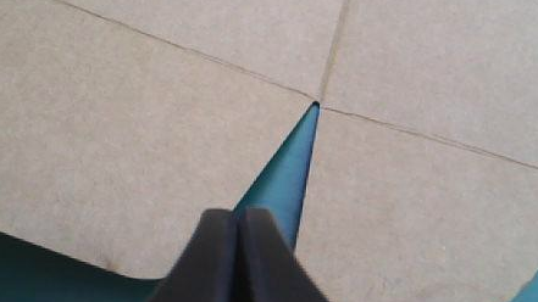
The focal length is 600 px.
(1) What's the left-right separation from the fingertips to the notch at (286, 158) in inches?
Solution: right: 0.8
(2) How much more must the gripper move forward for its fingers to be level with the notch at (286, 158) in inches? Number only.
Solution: 4.3
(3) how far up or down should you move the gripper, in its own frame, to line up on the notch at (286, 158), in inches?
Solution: down: 1.3
